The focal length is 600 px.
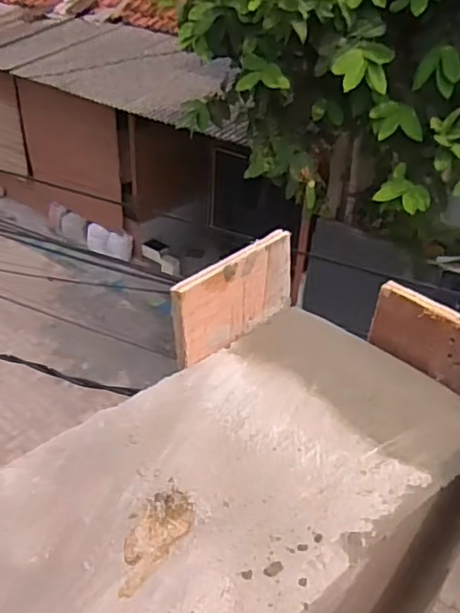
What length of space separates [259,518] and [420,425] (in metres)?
0.11

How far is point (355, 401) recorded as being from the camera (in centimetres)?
32.1

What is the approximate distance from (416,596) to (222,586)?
0.19m

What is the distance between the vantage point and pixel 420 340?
1.151ft

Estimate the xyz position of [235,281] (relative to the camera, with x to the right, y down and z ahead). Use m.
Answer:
(0.003, -0.014, 0.351)

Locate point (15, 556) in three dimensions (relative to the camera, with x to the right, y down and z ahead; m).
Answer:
(-0.084, 0.098, 0.232)

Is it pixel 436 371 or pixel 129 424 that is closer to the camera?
pixel 129 424

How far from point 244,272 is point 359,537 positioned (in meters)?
0.17

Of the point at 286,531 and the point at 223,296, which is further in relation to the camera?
the point at 223,296

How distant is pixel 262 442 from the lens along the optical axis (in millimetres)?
292

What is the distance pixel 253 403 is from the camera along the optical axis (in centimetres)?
31.6

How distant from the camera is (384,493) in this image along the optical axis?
0.893 ft

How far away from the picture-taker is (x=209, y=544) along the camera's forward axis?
9.60 inches

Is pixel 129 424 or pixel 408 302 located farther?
pixel 408 302

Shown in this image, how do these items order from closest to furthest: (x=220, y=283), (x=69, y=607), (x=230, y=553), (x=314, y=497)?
1. (x=69, y=607)
2. (x=230, y=553)
3. (x=314, y=497)
4. (x=220, y=283)

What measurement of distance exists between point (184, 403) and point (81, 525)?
8.6cm

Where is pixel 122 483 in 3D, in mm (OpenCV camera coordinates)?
(-48, 79, 266)

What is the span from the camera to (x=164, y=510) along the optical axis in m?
0.26

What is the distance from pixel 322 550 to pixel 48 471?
127 mm

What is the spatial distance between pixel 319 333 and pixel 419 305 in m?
0.06

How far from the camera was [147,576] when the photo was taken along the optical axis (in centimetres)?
23.0

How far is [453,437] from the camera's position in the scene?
12.08 inches

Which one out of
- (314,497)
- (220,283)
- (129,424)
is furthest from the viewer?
(220,283)
